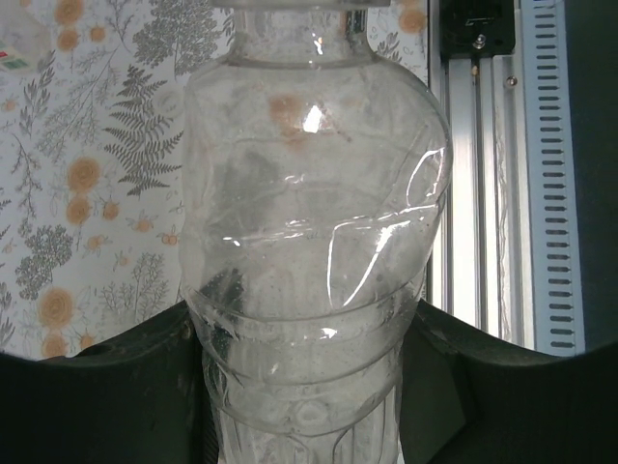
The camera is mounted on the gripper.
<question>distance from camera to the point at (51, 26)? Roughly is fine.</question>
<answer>It's 46 centimeters away.</answer>
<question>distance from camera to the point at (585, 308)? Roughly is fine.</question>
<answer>It's 33 centimeters away.</answer>
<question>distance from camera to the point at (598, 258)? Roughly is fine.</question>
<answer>It's 33 centimeters away.</answer>
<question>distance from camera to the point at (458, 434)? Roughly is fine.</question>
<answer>It's 7 centimeters away.</answer>
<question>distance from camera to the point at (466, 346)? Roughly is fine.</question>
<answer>It's 8 centimeters away.</answer>
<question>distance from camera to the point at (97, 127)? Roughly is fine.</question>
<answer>It's 43 centimeters away.</answer>
